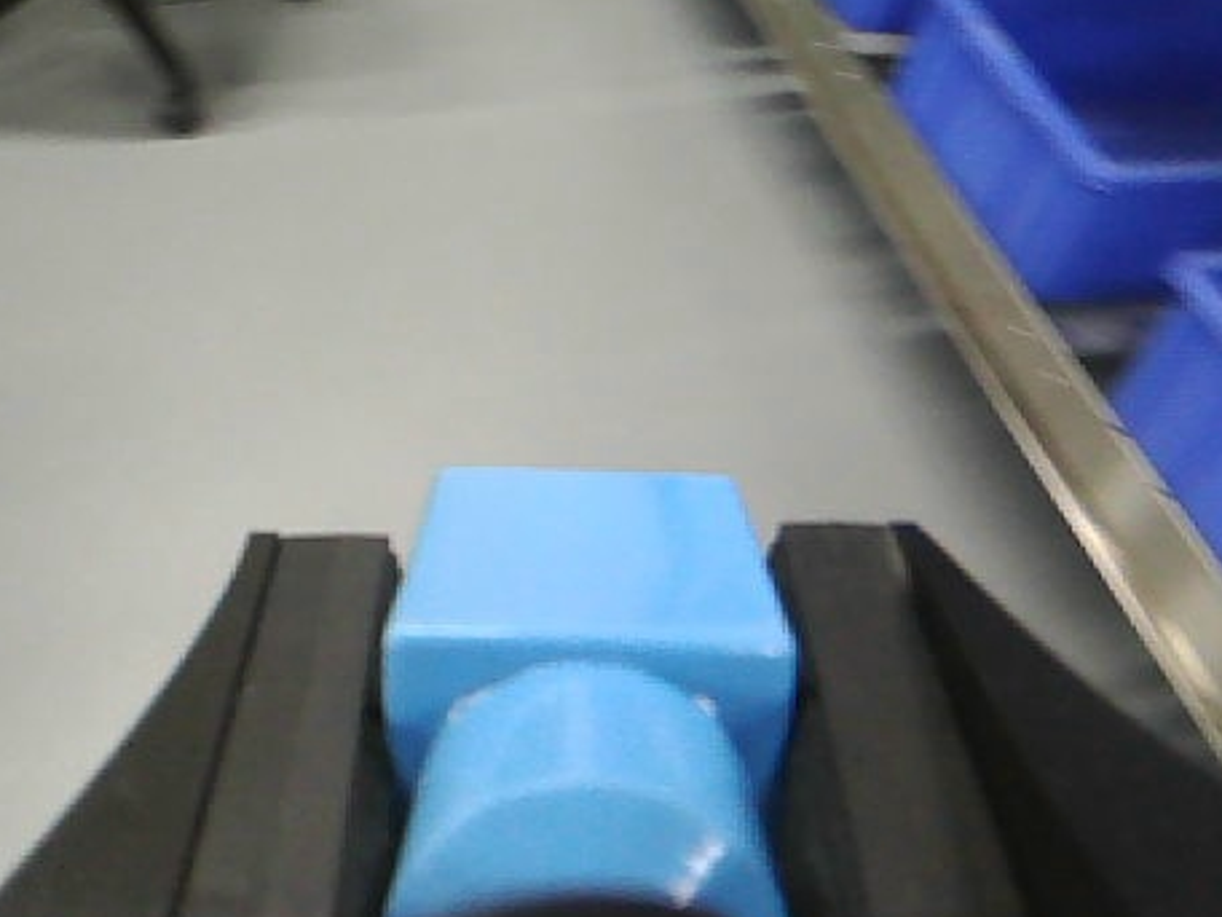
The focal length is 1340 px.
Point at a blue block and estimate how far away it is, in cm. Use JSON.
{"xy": [623, 567], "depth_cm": 10.8}
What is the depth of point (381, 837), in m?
0.093
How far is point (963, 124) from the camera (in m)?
1.287
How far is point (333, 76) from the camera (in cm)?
200.8
